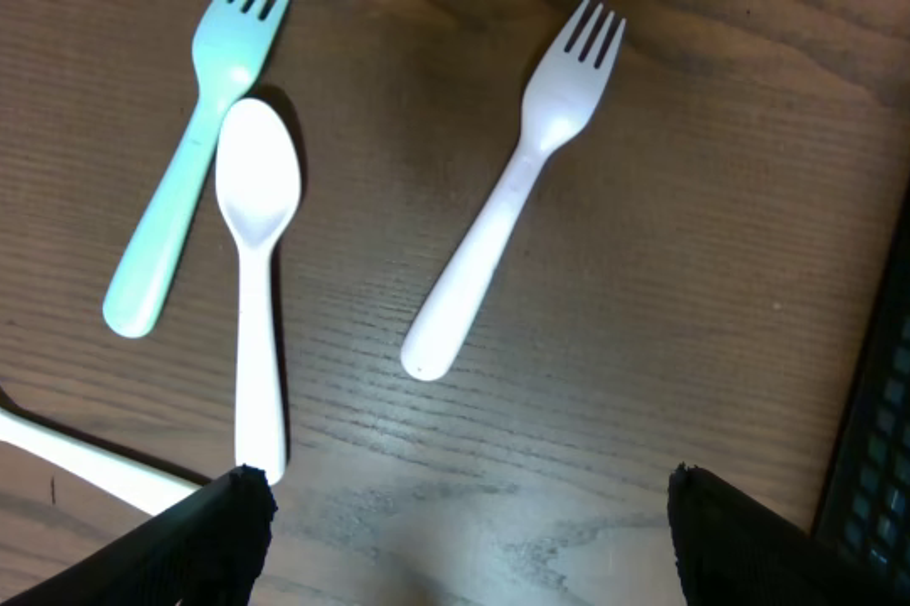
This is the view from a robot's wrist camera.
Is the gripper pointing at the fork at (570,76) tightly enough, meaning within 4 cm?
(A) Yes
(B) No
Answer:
(B) No
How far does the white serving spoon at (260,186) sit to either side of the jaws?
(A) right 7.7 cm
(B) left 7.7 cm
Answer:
(B) left 7.7 cm
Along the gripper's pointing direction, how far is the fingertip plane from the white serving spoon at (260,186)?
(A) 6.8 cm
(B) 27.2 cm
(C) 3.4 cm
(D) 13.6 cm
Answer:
(D) 13.6 cm
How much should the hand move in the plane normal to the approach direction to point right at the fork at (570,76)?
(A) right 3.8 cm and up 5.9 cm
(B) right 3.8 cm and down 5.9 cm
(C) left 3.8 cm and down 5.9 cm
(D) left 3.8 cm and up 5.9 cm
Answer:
(A) right 3.8 cm and up 5.9 cm
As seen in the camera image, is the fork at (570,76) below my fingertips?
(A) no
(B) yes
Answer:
(A) no
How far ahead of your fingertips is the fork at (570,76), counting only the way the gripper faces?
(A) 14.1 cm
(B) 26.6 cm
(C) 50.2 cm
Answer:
(A) 14.1 cm
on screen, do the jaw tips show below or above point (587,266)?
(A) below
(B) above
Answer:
(A) below
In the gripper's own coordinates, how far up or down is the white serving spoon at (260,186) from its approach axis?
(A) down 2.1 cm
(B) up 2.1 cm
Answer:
(B) up 2.1 cm
